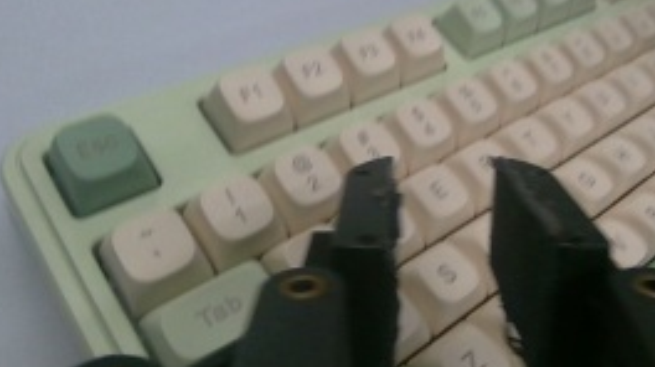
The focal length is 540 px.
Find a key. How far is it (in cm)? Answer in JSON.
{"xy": [155, 261], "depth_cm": 10.8}
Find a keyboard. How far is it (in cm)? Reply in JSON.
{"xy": [646, 68], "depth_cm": 19.4}
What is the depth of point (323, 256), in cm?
8.5
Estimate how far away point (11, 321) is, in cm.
12.9
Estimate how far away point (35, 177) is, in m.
0.119
